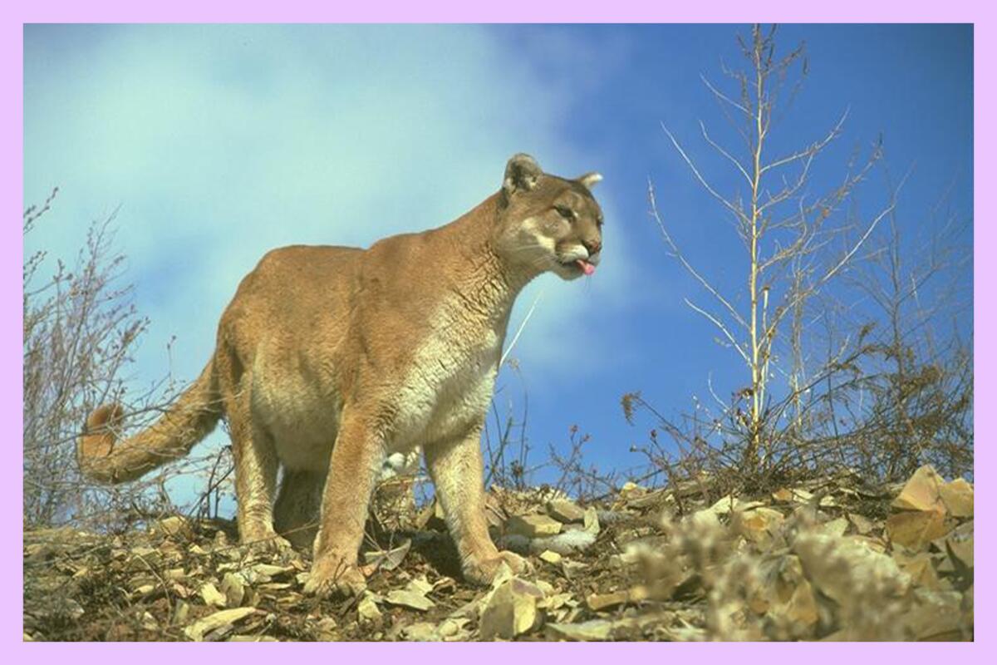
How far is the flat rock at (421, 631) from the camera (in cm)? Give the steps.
Edge pixels: (403, 631), (438, 631)
Actual span: about 19.5 cm
Apparent span = 438 - 403 = 35 px
Focal length: about 1310 px
Depth = focal length * actual span / apparent span = 1310 * 19.5 / 35 = 729.9 cm
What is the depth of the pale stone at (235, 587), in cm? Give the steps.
Edge pixels: (233, 572), (233, 607)
Actual span: about 21.0 cm
Apparent span = 607 - 572 = 35 px
Depth = focal length * actual span / apparent span = 1310 * 21.0 / 35 = 786.0 cm
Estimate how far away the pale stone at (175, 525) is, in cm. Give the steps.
Edge pixels: (152, 530), (192, 533)
Actual span: about 29.0 cm
Apparent span = sqrt((192 - 152)^2 + (533 - 530)^2) = 40 px
Depth = focal length * actual span / apparent span = 1310 * 29.0 / 40 = 949.8 cm
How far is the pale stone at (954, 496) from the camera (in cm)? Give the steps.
Edge pixels: (960, 478), (960, 518)
Actual span: about 22.7 cm
Apparent span = 518 - 478 = 40 px
Depth = focal length * actual span / apparent span = 1310 * 22.7 / 40 = 743.4 cm
